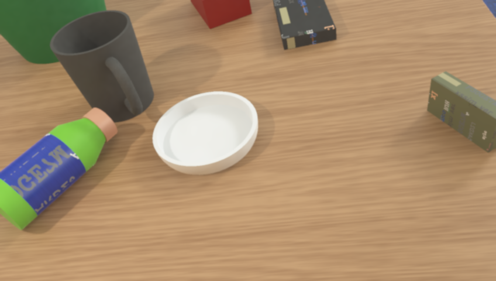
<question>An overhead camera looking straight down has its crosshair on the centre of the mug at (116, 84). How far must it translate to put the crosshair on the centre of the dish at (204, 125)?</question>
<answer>0.116 m.</answer>
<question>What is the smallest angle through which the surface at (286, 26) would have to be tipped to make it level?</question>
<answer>0 degrees.</answer>
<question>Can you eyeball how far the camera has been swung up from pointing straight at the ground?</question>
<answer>46 degrees.</answer>
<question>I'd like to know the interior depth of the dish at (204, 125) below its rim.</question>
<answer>0.011 m.</answer>
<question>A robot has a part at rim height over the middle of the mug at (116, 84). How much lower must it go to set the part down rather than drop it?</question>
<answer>0.075 m.</answer>
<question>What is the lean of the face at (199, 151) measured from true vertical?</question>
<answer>90 degrees.</answer>
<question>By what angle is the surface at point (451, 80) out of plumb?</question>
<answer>90 degrees.</answer>
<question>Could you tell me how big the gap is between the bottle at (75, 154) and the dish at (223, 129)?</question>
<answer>0.035 m.</answer>
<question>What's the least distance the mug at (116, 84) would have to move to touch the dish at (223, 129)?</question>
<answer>0.017 m.</answer>
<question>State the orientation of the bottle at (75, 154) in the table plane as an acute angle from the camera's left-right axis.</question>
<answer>55 degrees.</answer>
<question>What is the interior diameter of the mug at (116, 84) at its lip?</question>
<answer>0.068 m.</answer>
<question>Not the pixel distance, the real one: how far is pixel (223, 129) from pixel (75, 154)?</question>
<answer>0.123 m.</answer>
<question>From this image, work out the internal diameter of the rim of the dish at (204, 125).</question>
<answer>0.085 m.</answer>
